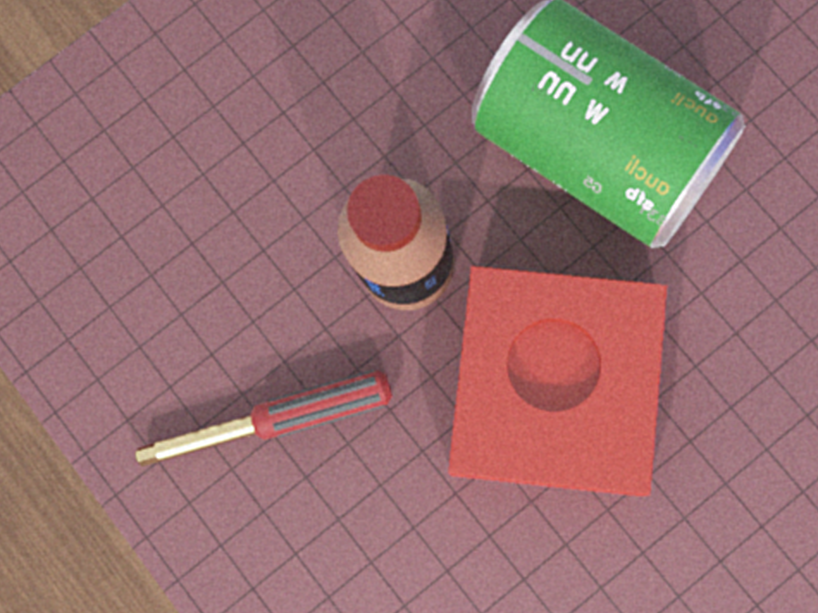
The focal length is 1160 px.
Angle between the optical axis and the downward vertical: 12°
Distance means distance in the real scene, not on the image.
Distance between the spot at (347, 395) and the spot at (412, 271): 8.2 cm
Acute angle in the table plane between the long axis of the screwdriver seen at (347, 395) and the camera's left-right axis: 15°
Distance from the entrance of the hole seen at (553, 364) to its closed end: 1.0 cm
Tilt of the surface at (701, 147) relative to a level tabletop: 4°
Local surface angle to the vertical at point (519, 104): 49°
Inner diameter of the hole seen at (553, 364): 4.4 cm
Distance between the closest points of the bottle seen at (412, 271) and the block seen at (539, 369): 1.1 cm
